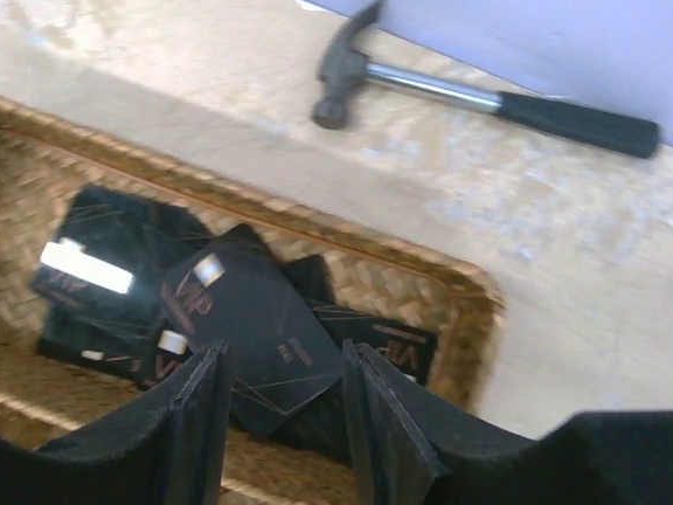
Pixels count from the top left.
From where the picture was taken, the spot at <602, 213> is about 261 mm away.
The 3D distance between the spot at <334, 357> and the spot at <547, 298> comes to 108 mm.
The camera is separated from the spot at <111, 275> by 234 mm.
